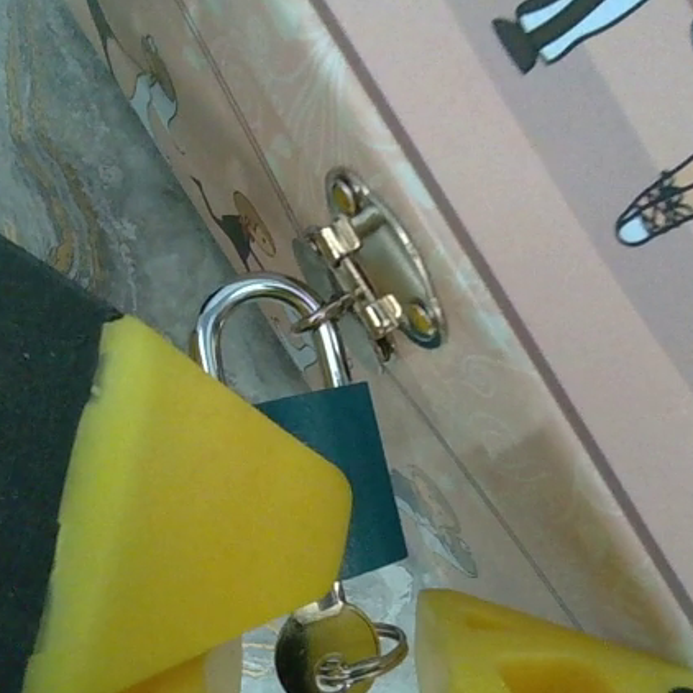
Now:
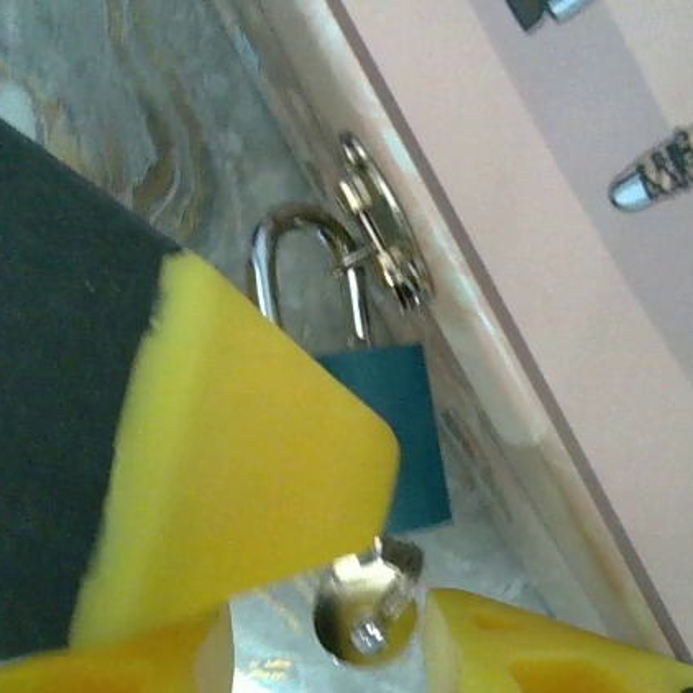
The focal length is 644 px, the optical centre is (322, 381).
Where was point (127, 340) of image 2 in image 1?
moved
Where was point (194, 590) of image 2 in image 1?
moved
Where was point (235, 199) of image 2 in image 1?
[130, 279]
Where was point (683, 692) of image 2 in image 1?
on the gripper
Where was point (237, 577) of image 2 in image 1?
moved
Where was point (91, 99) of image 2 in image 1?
out of view
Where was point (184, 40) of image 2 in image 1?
[81, 136]
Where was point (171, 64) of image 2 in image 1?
[69, 158]
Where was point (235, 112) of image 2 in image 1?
[129, 201]
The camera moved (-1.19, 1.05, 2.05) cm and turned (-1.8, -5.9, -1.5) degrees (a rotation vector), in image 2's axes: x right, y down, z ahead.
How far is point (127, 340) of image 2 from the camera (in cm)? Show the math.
Match in image 1: it moved, so can't triangulate
Depth by eye ≈ 5.6 cm
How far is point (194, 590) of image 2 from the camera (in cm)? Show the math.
Match in image 1: it moved, so can't triangulate
Depth by eye ≈ 6.0 cm
